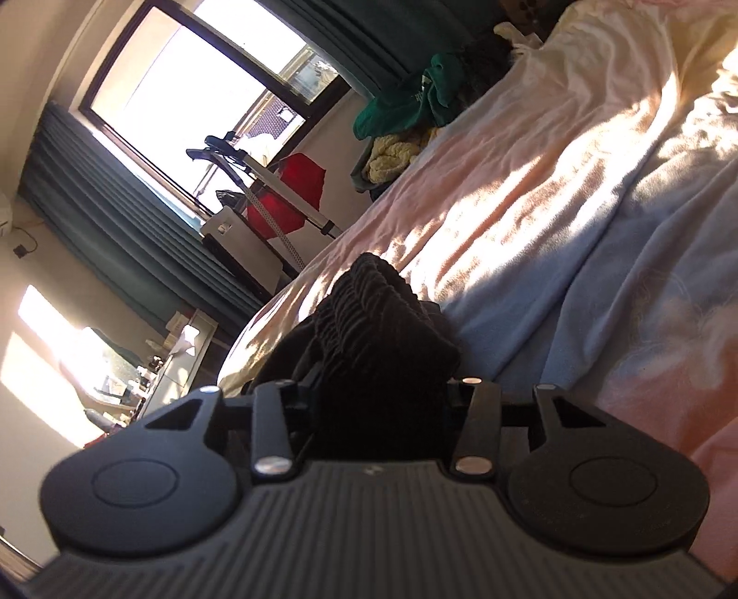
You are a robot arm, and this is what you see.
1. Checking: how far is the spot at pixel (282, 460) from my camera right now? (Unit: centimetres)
5.8 cm.
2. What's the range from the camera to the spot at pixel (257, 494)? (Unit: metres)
0.048 m.
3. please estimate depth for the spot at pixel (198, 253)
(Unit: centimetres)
173.8 cm.
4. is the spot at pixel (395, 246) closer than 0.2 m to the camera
No.
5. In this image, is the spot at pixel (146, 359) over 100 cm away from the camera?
Yes.
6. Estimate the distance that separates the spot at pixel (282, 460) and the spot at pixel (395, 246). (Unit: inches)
17.4 in.
